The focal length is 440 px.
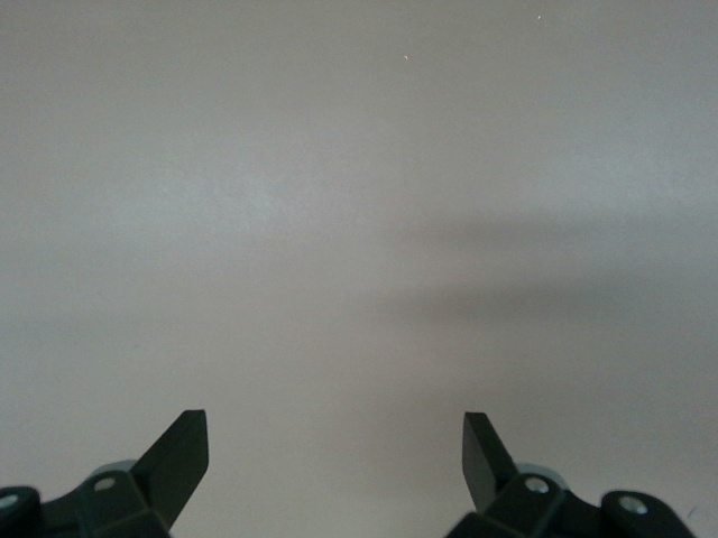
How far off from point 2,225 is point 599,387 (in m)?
0.710

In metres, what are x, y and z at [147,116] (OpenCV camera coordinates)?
(-0.256, -0.190, 0.517)

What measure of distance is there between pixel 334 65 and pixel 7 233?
1.447 feet

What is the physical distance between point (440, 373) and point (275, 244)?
261 millimetres

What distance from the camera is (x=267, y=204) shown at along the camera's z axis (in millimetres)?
525

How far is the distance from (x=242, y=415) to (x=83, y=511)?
0.509 m

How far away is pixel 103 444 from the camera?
1.923 ft

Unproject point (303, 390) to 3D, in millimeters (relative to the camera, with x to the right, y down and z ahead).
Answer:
(-76, 149, 561)

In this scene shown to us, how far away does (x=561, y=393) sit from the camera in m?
0.545

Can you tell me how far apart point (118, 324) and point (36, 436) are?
204mm

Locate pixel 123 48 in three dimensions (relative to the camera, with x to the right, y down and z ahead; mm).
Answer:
(-280, -266, 508)

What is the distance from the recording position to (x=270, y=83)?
504 mm

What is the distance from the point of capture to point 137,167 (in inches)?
20.72

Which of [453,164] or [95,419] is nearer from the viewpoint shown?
[453,164]

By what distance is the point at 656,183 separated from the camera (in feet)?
1.631

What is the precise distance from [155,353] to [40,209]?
0.751 feet

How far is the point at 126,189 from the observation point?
531 mm

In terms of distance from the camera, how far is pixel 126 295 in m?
0.551

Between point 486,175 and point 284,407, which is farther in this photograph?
point 284,407

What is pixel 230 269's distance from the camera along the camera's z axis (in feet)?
1.770
